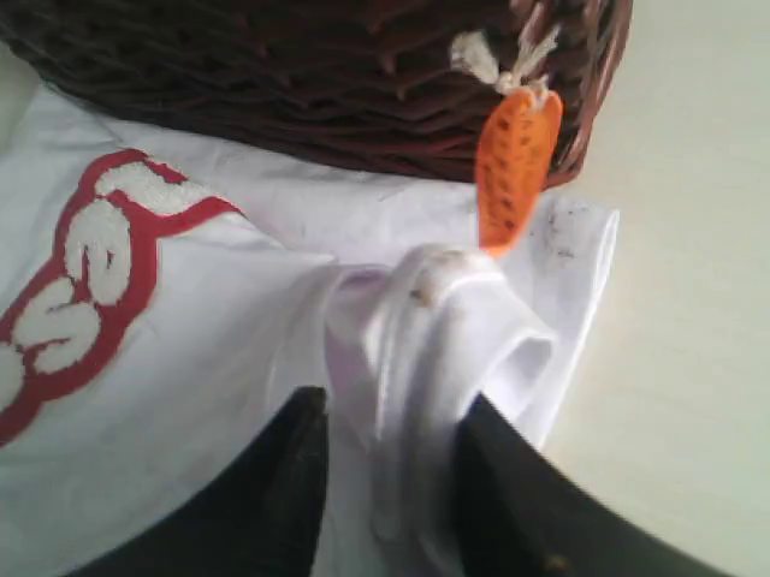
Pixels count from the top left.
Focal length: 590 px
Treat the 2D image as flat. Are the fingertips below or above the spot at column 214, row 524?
above
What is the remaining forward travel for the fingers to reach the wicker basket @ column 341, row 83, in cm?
around 10.9 centimeters
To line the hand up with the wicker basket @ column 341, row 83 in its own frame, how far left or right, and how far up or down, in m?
0.014 meters to the left, 0.061 meters up
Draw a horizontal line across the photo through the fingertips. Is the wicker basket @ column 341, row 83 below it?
no
